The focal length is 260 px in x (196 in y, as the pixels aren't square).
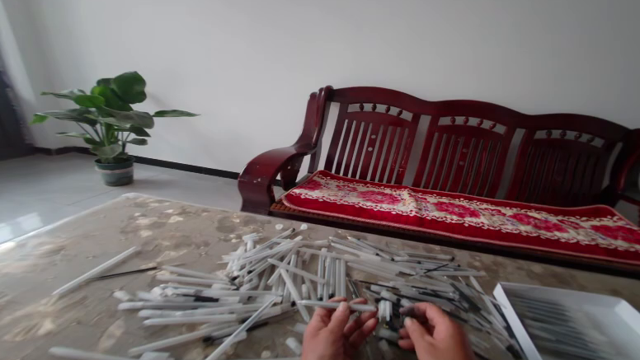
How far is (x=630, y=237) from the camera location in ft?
3.064

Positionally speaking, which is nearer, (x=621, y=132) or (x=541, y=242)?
(x=541, y=242)

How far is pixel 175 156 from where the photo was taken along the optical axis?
1.771 meters

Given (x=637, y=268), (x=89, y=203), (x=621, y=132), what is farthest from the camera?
(x=89, y=203)

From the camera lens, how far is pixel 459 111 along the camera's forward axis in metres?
1.217

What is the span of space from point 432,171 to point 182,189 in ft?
5.244

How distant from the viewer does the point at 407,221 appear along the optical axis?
93.5cm

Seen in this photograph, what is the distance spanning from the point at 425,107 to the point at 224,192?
1497 millimetres

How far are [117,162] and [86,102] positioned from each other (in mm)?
483

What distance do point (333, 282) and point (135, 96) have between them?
5.681 ft

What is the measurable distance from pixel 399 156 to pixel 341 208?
56.9 centimetres

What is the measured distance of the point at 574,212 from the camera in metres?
1.166

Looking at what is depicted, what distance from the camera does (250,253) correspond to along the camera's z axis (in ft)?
1.927

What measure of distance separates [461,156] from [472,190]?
0.823ft

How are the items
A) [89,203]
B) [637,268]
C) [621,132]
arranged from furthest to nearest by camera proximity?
[89,203], [621,132], [637,268]

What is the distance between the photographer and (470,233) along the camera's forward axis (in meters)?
0.896

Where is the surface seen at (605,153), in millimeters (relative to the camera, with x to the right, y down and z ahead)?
(1479, -170, 1086)

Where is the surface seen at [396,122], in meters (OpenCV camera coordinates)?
(0.402, -0.403, 1.286)

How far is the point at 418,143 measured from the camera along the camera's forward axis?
4.258 ft

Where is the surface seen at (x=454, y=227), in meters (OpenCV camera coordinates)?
(0.498, 0.235, 0.922)

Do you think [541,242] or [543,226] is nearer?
[541,242]

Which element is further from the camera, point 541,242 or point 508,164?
point 508,164

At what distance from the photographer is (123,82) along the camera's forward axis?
5.027ft
